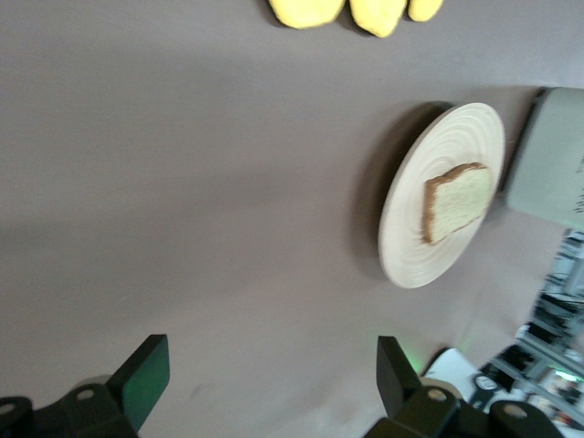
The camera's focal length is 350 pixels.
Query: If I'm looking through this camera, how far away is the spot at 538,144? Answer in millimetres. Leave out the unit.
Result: 668
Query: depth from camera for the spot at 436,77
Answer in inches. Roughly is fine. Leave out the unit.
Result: 19
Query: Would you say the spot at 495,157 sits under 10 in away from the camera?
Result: Nope.
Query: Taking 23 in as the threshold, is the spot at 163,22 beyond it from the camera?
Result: Nope.
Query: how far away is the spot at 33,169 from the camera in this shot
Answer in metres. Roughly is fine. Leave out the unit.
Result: 0.25
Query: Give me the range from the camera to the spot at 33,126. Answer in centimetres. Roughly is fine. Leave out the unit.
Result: 24
